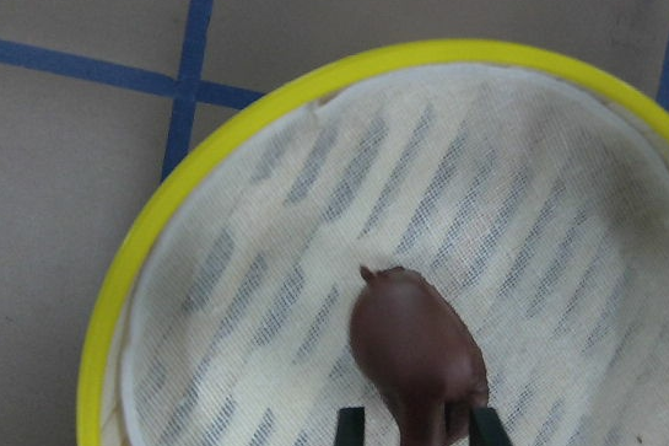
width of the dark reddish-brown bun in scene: 1.4 inches.
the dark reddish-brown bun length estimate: 2.4 inches.
